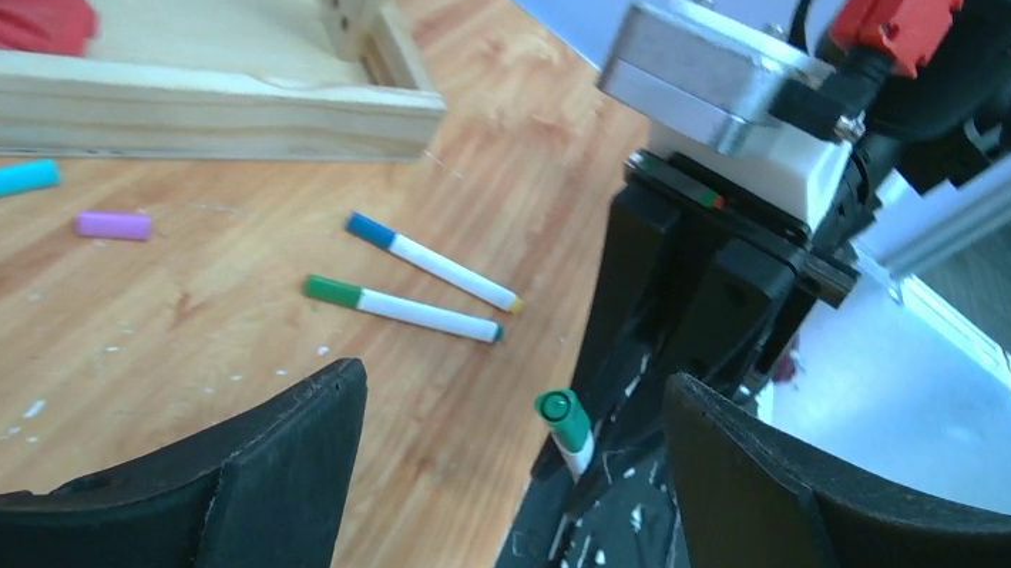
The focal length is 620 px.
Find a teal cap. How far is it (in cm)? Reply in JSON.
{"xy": [19, 177], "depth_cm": 28.9}
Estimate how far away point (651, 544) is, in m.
0.368
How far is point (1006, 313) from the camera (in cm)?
342.7
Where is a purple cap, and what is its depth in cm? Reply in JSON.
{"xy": [116, 227], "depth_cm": 30.1}
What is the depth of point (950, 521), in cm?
6.0
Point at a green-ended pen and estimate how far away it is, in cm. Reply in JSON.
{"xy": [400, 309], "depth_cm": 36.0}
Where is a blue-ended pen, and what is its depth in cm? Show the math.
Location: (432, 259)
Endpoints: (348, 219), (520, 307)
Apparent size = sqrt((520 - 348)^2 + (307 - 219)^2) = 193 px
Real size: about 12.3 cm
Depth = focal length * real size / apparent size = 620 * 12.3 / 193 = 39.5 cm
